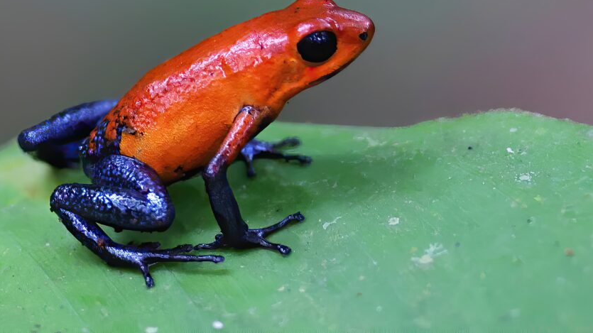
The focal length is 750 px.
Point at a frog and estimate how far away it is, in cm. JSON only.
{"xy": [194, 130], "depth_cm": 5.1}
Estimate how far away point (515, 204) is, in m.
0.043
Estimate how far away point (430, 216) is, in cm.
4.4
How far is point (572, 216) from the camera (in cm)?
4.1
